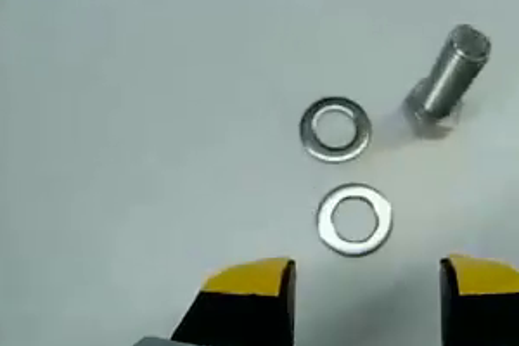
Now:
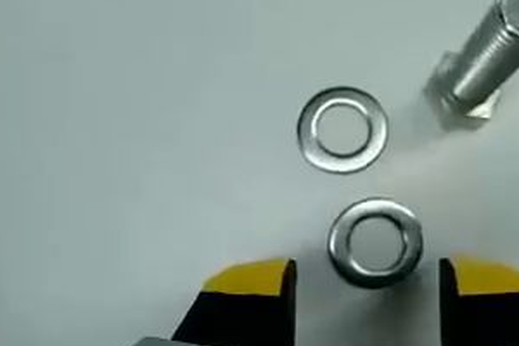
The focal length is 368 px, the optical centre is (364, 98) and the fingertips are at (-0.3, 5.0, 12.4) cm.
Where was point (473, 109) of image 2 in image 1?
[439, 120]
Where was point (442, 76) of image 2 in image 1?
[416, 96]
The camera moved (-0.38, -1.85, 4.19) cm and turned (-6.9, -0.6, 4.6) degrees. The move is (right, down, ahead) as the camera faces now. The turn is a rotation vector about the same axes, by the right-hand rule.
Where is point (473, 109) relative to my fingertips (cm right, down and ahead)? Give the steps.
Same point in image 1: (439, 120)
Lens distortion: small
Without the rotation = (439, 120) rotated by (6.9, 0.6, -4.6) degrees = (443, 69)
Disparity in y = 69 - 109 = -40 px
Pixels from centre = 69 - 98 = -29 px
Depth = (focal length · move down - pixels from centre · move ahead) / disparity = (368 · (-1.85) - (-29) · 4.19) / (-40) = (-680.8 - (-121.51)) / (-40) = -559.29 / (-40) = 14.0 cm
Right of the camera ≈ 4.3 cm
Down from the camera ≈ 0.4 cm
From the fingertips = (right, down, depth) - fingertips = (4.3, 0.4, 14.0) - (-0.3, 5.0, 12.4) = (4.6, -4.6, 1.6) cm
If I closed now, would that point be between the fingertips? no
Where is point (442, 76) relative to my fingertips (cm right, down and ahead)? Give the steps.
Same point in image 1: (416, 96)
Lens distortion: small
Without the rotation = (416, 96) rotated by (6.9, 0.6, -4.6) degrees = (418, 47)
Disparity in y = 47 - 76 = -29 px
Pixels from centre = 47 - 98 = -51 px
Depth = (focal length · move down - pixels from centre · move ahead) / disparity = (368 · (-1.85) - (-51) · 4.19) / (-29) = (-680.8 - (-213.69)) / (-29) = -467.11 / (-29) = 16.1 cm
Right of the camera = (x - centre x) · depth / focal length = (442 - 364) · 16.1 / 368 = 3.4 cm
Down from the camera = (y - centre y) · depth / focal length = (76 - 98) · 16.1 / 368 = -1.0 cm
From the fingertips = (right, down, depth) - fingertips = (3.4, -1.0, 16.1) - (-0.3, 5.0, 12.4) = (3.7, -6.0, 3.7) cm
If I closed now, would that point be between the fingertips? no
